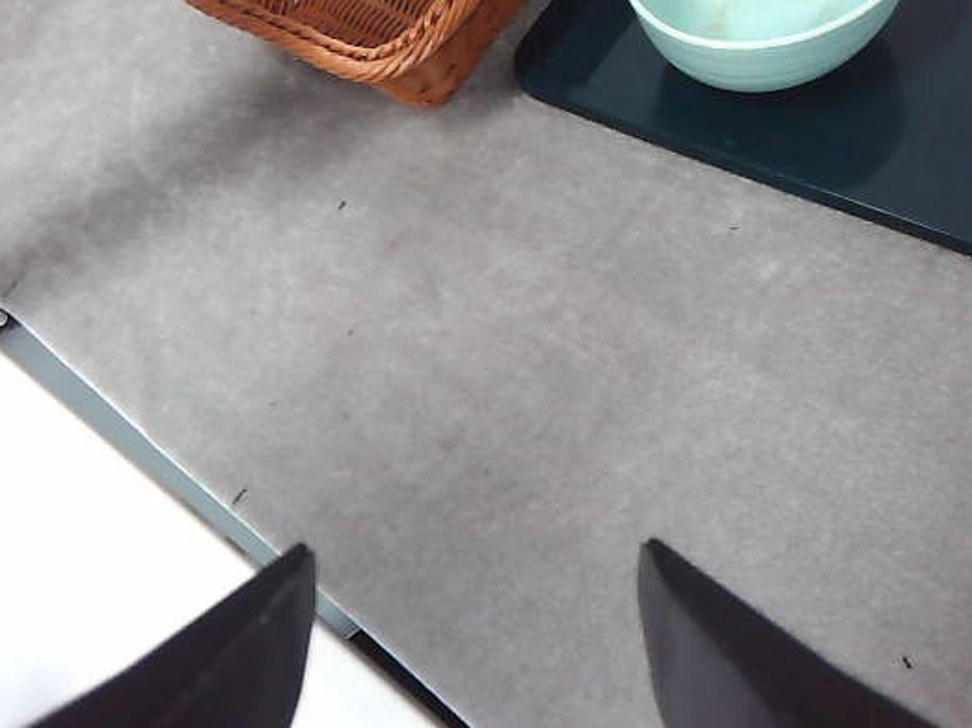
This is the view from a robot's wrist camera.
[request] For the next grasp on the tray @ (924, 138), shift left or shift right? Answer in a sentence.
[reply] The tray @ (924, 138) is positioned to the gripper's right.
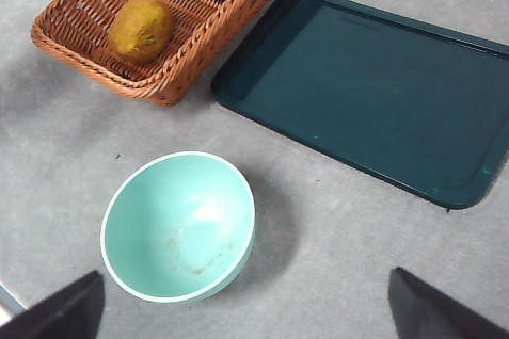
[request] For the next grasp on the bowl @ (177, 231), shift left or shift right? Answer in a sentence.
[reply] The bowl @ (177, 231) is positioned to the gripper's left.
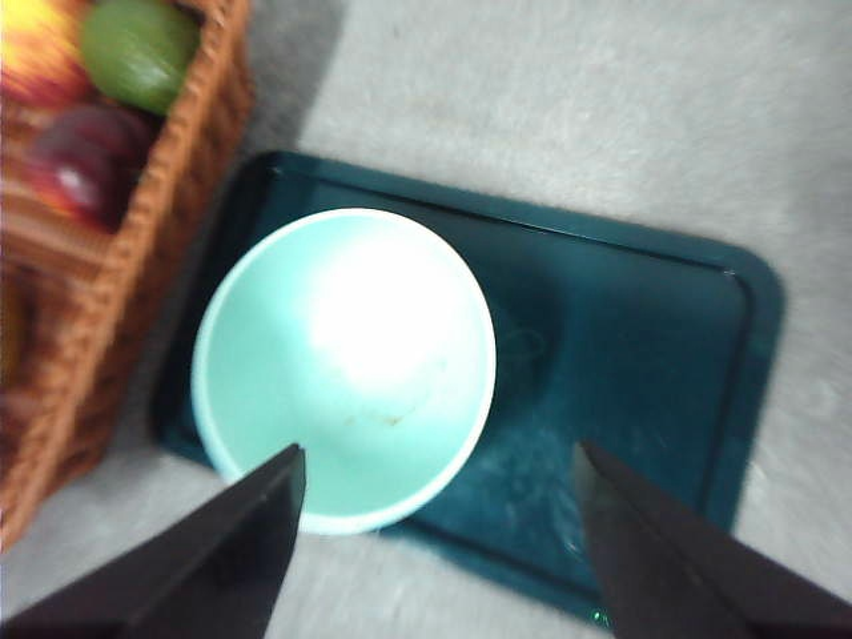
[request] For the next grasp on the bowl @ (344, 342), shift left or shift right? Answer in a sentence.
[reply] The bowl @ (344, 342) is positioned to the gripper's left.
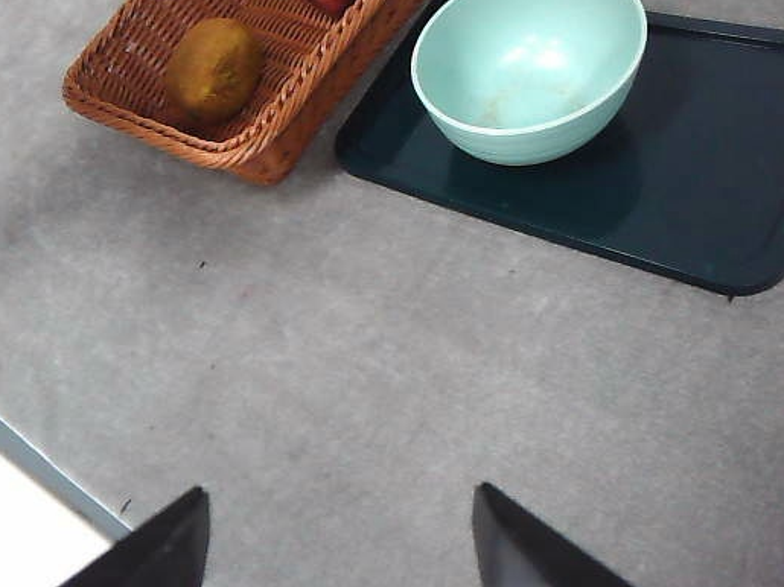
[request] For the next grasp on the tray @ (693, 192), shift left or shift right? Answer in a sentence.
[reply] The tray @ (693, 192) is positioned to the gripper's right.
